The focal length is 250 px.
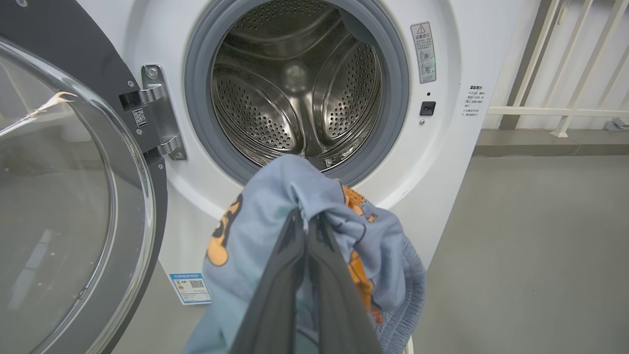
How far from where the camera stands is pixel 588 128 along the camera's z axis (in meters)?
1.249

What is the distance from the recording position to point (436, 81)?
0.346m

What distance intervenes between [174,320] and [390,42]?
2.241 ft

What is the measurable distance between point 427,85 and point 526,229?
73.7 centimetres

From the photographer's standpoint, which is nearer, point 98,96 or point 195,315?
point 98,96

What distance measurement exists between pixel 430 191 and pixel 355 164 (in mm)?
145

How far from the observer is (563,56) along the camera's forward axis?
106.4cm

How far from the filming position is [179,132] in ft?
1.112

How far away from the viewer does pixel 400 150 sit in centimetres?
40.5

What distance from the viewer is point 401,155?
1.346ft

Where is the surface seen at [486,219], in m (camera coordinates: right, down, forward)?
(0.576, 0.144, 0.817)

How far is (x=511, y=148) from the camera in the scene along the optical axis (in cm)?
120.4

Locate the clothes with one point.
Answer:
(274, 202)

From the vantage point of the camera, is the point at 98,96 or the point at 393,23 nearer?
the point at 98,96

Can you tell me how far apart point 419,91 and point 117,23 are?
0.386 m

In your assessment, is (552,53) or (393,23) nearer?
(393,23)

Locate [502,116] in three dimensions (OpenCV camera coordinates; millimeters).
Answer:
(1039, -334, 1327)

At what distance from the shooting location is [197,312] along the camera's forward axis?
562 mm
